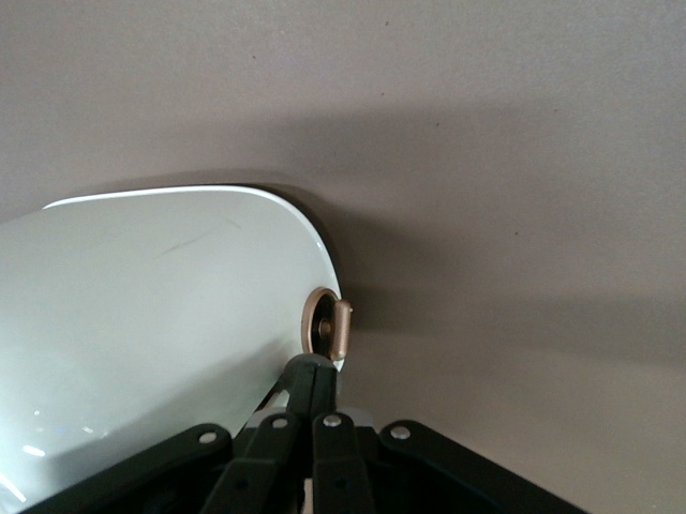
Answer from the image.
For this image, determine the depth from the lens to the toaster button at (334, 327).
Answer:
Somewhere near 195 millimetres.
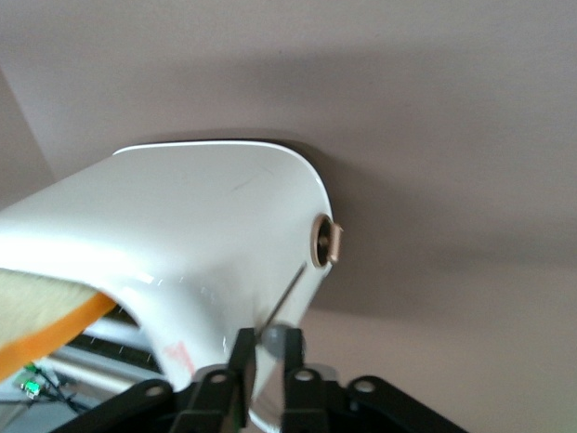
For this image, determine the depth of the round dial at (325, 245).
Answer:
Somewhere near 255 millimetres.
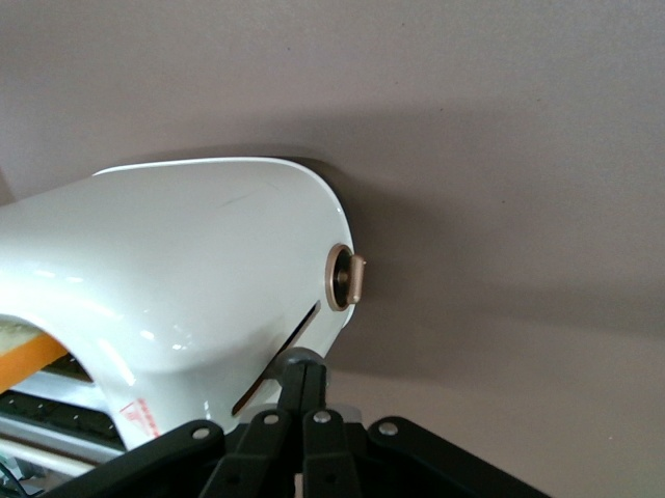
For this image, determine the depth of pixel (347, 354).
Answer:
Somewhere near 314 millimetres.
